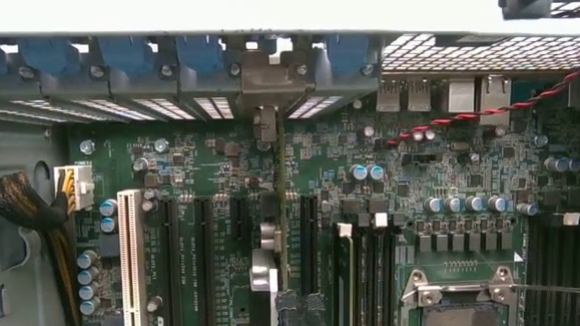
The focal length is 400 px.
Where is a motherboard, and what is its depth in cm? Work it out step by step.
Position in the image: (218, 231)
Opposite edges: (78, 244), (575, 246)
Size in the image = √((575 − 78)² + (246 − 244)²) = 497 px
True size ≈ 30.6 cm
Depth = focal length × true size ÷ size in the image = 400 × 30.6 ÷ 497 = 24.6 cm
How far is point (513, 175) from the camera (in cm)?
24.3
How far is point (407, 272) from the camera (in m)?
0.243
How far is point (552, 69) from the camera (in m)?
0.202
